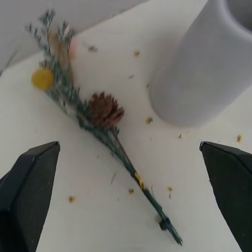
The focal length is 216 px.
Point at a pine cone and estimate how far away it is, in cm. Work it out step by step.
Location: (104, 109)
Opposite edges: (88, 100), (119, 121)
Apparent span = √((119 - 88)² + (121 - 100)²) = 37 px
Real span ≈ 4.1 cm
Distance = focal length × real span / apparent span = 216 × 4.1 / 37 = 23.9 cm
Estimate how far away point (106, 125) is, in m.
0.231
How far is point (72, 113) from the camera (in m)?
0.253
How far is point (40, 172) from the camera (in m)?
0.078
